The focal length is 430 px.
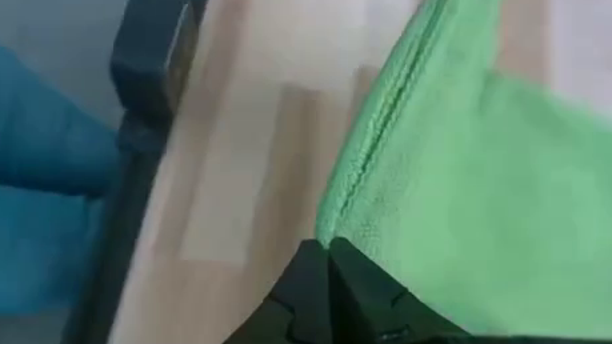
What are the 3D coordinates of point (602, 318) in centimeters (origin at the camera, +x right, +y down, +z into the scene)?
(17.1, 8.5, 25.7)

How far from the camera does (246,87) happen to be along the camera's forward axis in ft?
0.802

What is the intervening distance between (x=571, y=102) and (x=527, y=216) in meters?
0.093

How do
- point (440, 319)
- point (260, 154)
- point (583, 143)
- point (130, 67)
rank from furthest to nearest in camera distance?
point (583, 143), point (260, 154), point (130, 67), point (440, 319)

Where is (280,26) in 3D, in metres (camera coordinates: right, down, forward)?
(-0.016, -0.089, 0.262)

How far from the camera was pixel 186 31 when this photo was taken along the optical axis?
20.2cm

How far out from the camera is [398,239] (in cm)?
23.9

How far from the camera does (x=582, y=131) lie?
295 millimetres

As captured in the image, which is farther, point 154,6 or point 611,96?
point 611,96

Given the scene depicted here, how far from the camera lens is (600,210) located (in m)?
0.280

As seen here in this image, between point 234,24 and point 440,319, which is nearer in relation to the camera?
point 440,319

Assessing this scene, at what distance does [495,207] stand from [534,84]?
0.310ft

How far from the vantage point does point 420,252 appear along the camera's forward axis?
24.1 centimetres

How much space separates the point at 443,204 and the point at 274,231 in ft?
0.334

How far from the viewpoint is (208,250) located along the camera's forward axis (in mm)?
212

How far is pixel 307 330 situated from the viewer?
0.062m

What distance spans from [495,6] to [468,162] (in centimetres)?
12.2

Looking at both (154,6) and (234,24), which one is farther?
(234,24)

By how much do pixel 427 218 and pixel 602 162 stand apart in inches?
5.29

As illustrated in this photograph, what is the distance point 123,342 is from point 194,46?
15.6cm

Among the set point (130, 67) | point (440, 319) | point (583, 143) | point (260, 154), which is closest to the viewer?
point (440, 319)

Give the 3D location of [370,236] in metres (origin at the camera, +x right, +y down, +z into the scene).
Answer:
(0.034, 0.035, 0.235)

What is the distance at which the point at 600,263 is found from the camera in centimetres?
26.8
